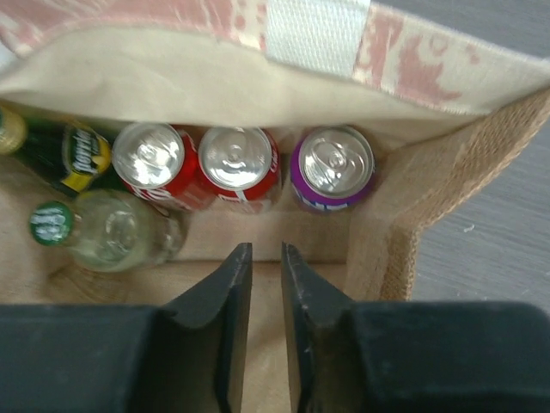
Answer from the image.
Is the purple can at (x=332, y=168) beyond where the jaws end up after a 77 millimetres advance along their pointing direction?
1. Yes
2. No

1

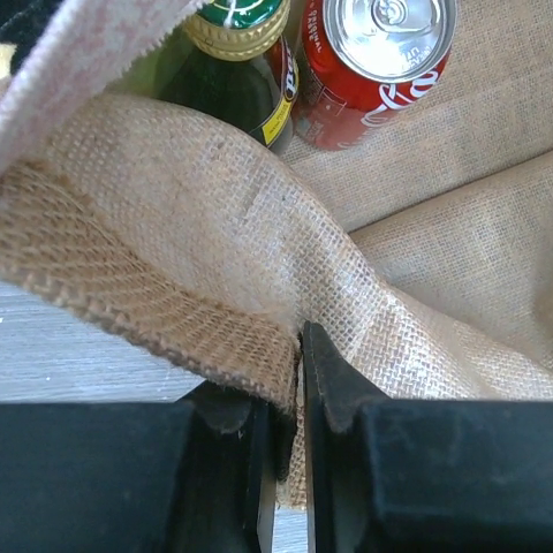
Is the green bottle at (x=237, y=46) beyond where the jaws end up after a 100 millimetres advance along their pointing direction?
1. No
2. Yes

1

